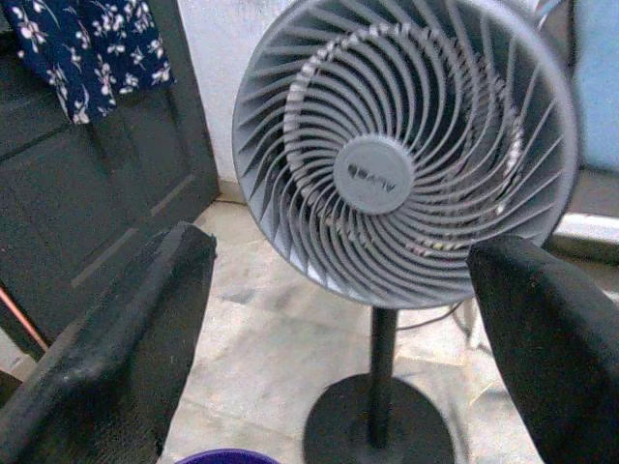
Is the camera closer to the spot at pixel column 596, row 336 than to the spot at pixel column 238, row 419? Yes.
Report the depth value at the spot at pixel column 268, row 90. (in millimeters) 283 millimeters.
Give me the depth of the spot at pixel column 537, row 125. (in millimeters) 226 millimeters.
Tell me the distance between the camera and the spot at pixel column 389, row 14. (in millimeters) 238 millimeters.
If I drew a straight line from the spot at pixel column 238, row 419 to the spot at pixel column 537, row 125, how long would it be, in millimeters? 766 millimeters.
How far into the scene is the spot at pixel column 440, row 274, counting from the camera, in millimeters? 280 millimeters.
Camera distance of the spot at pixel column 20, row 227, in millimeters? 772 millimeters.
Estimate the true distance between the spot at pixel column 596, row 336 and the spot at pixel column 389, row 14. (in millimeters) 231 millimeters.
